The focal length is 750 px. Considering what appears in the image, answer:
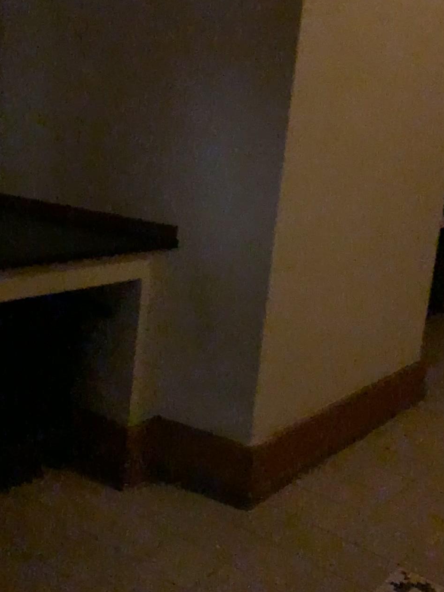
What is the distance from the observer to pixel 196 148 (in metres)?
2.62

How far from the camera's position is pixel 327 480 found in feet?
9.74

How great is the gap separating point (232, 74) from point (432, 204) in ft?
5.52

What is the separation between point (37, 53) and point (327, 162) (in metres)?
1.20

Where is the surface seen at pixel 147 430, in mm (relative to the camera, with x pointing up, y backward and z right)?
(-497, -2815, -275)

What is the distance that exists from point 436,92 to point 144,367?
1.96 meters

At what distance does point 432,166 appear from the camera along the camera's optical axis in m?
3.70

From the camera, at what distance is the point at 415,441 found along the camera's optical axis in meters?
3.44

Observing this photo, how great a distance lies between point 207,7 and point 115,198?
774 mm

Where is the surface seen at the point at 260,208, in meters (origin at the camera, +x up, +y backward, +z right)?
(0.30, -2.55, 0.13)

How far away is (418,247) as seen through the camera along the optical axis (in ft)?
12.0

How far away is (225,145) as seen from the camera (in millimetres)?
2571

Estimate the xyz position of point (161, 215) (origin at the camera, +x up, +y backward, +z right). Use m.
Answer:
(0.29, -2.74, -0.22)

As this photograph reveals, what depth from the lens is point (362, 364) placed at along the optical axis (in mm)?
3454

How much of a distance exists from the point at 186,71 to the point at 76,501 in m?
1.53

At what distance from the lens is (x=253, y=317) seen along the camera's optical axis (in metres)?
2.64

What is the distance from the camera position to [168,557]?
236 centimetres
